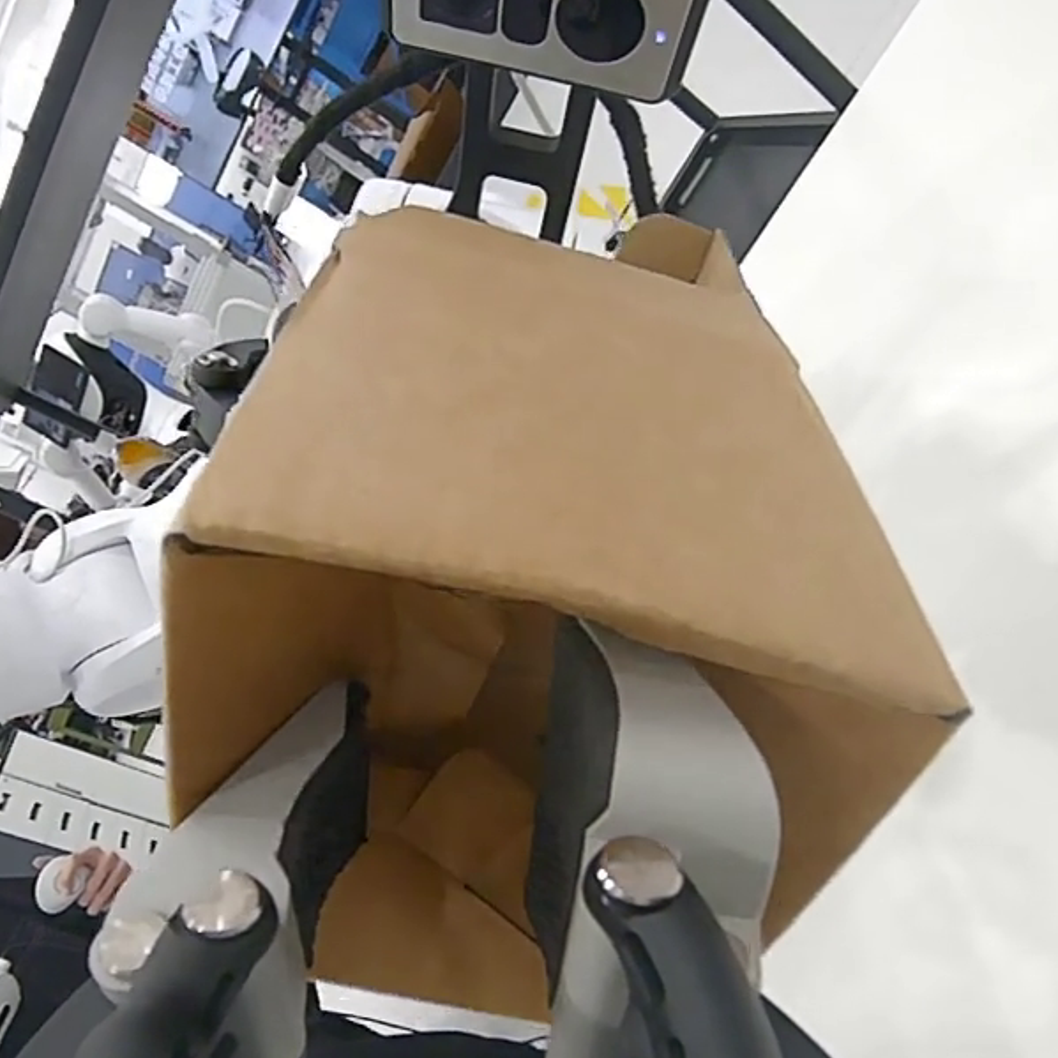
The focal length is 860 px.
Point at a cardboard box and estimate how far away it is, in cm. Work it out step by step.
Position in the image: (483, 435)
Edge pixels: (171, 773), (837, 446)
Apparent span = sqrt((837 - 171)**2 + (773 - 446)**2) = 742 px
Actual span ~ 10.3 cm
Depth = focal length * actual span / apparent span = 860 * 10.3 / 742 = 11.9 cm
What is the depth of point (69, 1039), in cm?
7.9
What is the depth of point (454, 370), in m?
0.124
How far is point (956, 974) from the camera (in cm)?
28.7
